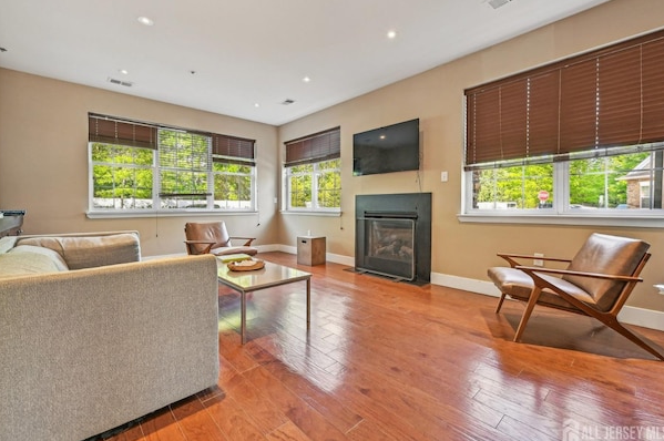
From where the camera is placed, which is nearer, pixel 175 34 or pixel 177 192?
pixel 175 34

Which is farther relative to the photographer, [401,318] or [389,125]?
[389,125]

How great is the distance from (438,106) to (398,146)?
0.69 meters

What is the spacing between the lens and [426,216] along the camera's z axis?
395cm

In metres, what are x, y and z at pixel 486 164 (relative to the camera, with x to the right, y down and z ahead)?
(1.78, -0.65, 3.48)

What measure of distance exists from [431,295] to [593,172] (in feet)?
6.41

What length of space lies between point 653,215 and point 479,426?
2456 millimetres

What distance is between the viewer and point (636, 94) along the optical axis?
8.40 ft

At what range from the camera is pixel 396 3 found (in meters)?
2.62

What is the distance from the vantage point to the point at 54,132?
4069 mm

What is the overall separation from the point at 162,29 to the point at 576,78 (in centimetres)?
407

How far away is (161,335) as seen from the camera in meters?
1.37

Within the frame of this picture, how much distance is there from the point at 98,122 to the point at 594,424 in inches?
242

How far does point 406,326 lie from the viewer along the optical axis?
2.56 metres

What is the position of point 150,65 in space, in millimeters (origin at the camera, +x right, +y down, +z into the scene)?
(-2312, -1965, 3692)

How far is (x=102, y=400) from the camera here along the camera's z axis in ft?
4.05

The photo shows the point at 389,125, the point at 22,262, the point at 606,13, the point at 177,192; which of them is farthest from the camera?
the point at 177,192

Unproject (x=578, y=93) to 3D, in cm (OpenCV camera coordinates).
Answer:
(232, -120, 284)

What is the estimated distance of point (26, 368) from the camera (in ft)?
3.45

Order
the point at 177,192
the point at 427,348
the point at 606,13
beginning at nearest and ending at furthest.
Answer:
the point at 427,348 < the point at 606,13 < the point at 177,192

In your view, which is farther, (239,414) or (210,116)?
(210,116)

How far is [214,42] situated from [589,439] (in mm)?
4225

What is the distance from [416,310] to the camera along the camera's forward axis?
294cm
